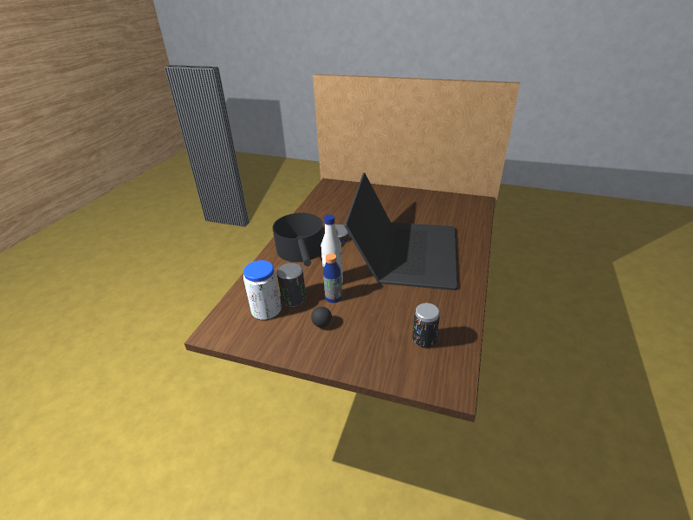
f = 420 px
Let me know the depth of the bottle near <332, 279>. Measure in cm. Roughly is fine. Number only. 119
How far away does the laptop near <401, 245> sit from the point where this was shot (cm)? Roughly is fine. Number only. 145
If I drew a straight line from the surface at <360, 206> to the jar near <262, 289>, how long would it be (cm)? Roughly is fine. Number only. 43
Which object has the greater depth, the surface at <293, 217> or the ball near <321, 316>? surface at <293, 217>
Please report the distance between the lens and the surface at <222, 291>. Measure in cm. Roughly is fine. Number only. 257
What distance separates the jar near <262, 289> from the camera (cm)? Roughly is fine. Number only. 112
